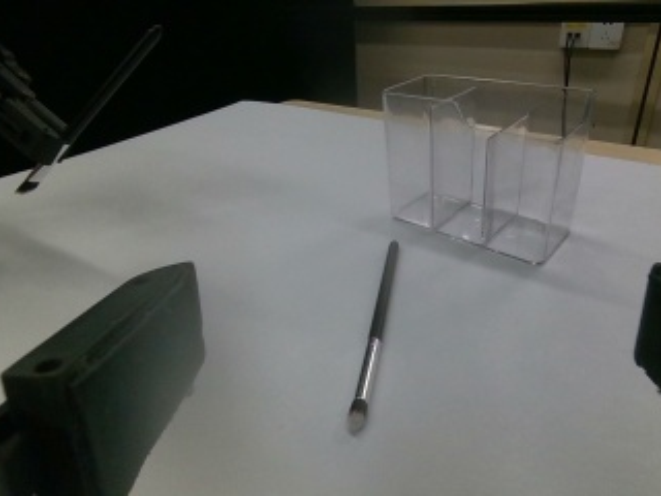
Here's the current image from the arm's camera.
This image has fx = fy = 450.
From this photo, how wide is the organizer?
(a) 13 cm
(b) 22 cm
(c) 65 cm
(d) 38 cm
a
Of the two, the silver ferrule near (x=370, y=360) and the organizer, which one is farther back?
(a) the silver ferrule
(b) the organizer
b
